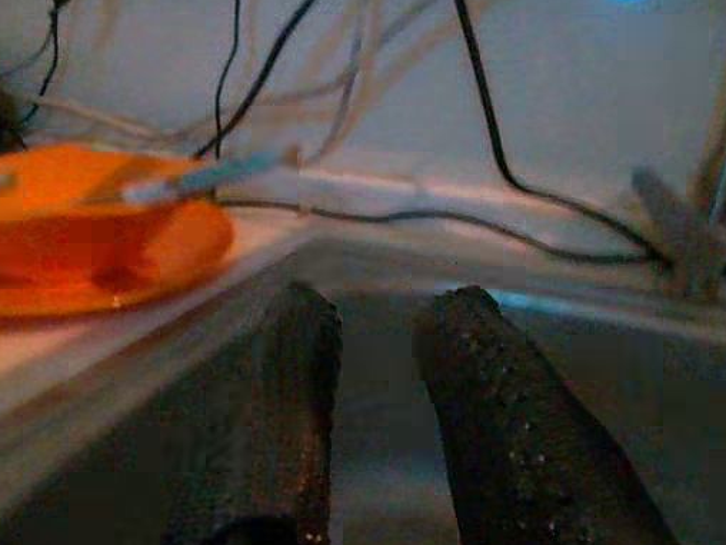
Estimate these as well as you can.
Question: Would point (406, 281) be farther from the viewpoint than point (189, 107)? Write 1 for yes and 0 for no.
Answer: 0

Question: how far is point (370, 118) from point (162, 212) in real life
Answer: 184 mm.

Question: Compare the depth of point (299, 381) and point (162, 212); which is closer to the camera?
Answer: Point (299, 381).

Question: Say how far point (299, 381) is from point (712, 62).
Answer: 362 mm.

Question: Are the camera and point (712, 62) more than 700 mm apart? Write 1 for yes and 0 for no.
Answer: 0

Question: Could you check if point (370, 118) is closer to the camera than 180 mm? Write 1 for yes and 0 for no.
Answer: 0

Question: How far is point (643, 259) from me, looking through this camera?
Answer: 388 mm.

